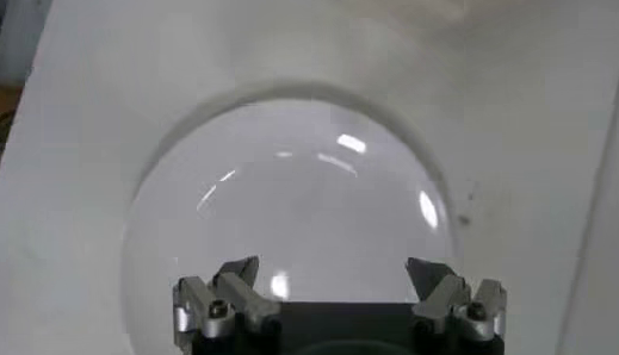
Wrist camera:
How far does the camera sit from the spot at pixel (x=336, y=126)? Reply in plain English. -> Relative to the camera, the spot at pixel (x=336, y=126) sits at a depth of 14.8 inches.
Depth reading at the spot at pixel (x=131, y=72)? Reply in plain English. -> The distance from the camera to the spot at pixel (x=131, y=72) is 14.4 inches.
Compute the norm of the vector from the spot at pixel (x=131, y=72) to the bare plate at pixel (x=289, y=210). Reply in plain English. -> The direct distance between the spot at pixel (x=131, y=72) and the bare plate at pixel (x=289, y=210) works out to 7.8 inches.
